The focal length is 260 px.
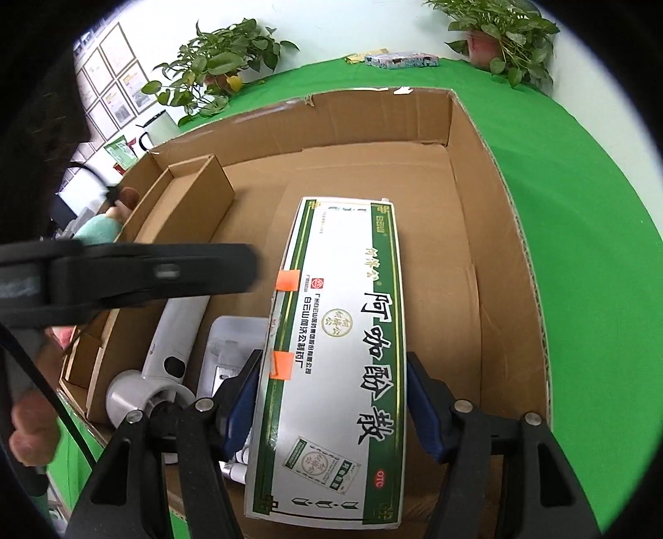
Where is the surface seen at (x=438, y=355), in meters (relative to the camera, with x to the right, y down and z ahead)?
(0.057, 0.037, 0.126)

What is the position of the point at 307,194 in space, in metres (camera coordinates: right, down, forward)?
(-0.023, -0.082, 0.213)

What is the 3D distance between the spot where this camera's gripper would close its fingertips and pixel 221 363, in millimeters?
69

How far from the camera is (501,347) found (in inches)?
3.92

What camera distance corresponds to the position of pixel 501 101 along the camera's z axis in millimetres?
287

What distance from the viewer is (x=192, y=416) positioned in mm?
66

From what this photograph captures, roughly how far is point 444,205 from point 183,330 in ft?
0.69

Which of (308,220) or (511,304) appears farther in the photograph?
(308,220)

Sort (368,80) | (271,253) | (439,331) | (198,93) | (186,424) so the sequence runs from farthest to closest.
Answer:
(198,93), (368,80), (271,253), (439,331), (186,424)

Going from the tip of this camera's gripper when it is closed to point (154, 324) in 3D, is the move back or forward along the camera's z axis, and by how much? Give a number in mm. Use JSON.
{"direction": "forward", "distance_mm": 29}

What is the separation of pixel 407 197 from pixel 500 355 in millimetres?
136

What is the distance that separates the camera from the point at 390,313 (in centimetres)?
11.2

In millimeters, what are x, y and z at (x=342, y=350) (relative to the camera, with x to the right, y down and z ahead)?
(3, 26, 103)

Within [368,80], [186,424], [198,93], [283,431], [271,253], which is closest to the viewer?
[186,424]

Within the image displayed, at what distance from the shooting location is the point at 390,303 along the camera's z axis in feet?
0.38

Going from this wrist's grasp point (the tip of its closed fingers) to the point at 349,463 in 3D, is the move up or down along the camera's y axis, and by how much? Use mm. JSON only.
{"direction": "down", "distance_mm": 30}

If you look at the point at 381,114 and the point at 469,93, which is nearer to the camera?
the point at 381,114

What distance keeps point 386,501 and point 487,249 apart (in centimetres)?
13.6

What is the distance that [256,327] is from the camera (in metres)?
0.14

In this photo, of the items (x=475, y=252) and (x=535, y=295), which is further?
(x=475, y=252)

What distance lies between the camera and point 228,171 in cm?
27.9

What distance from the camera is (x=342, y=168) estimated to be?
0.22 metres

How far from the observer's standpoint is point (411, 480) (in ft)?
0.32

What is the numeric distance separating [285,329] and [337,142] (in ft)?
0.72

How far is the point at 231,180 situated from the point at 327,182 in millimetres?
130

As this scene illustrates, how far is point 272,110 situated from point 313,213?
0.17 meters

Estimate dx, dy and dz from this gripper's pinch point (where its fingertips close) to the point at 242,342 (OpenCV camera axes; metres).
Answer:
(-0.054, -0.004, 0.009)
